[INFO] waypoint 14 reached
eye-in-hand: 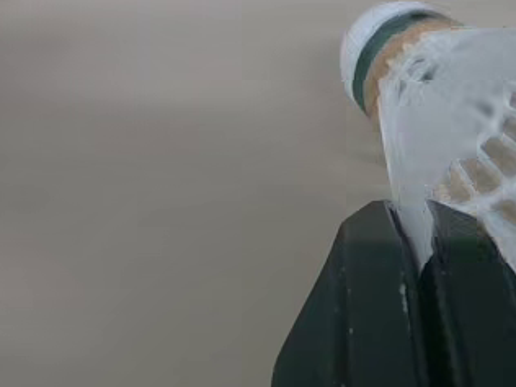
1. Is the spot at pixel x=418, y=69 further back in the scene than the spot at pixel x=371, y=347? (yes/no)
yes
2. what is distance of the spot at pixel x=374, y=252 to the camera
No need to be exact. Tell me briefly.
Looks like 0.07 meters.
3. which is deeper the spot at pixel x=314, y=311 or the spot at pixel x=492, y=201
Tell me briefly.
The spot at pixel x=492, y=201, by depth.
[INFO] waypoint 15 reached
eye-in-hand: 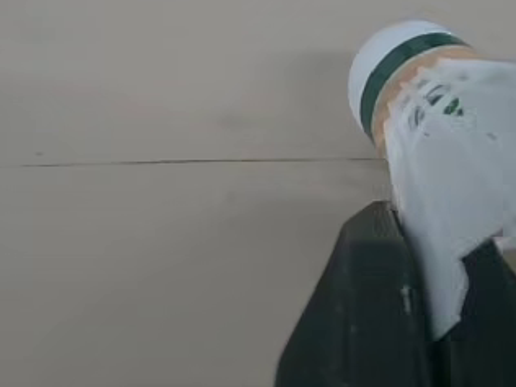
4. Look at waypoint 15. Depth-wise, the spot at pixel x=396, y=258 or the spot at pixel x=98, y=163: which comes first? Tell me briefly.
The spot at pixel x=396, y=258, it seems.
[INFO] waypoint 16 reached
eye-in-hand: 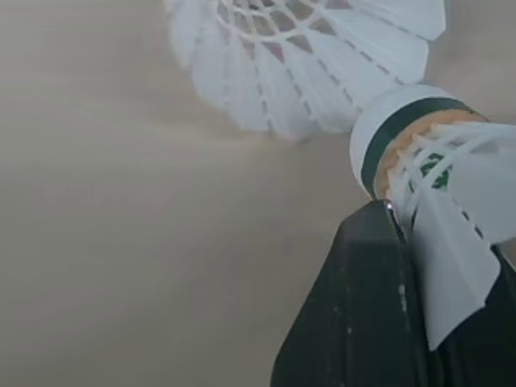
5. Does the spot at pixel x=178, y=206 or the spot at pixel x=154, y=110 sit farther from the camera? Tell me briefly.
I think the spot at pixel x=154, y=110.
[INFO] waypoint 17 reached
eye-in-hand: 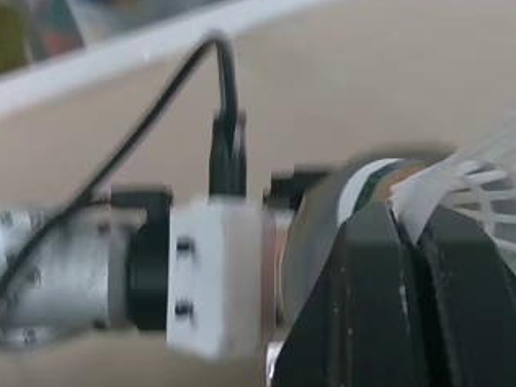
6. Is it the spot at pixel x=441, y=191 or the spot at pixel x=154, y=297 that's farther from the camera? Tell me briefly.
I'd go with the spot at pixel x=154, y=297.
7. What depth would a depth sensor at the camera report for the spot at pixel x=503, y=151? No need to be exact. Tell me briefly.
Its depth is about 0.12 meters.
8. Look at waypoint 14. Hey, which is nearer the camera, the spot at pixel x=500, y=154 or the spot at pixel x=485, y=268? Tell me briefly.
the spot at pixel x=485, y=268
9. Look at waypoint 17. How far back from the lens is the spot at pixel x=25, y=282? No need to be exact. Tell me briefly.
It's 0.25 meters away.
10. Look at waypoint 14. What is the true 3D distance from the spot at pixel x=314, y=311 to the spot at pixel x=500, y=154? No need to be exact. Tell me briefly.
approx 0.08 meters
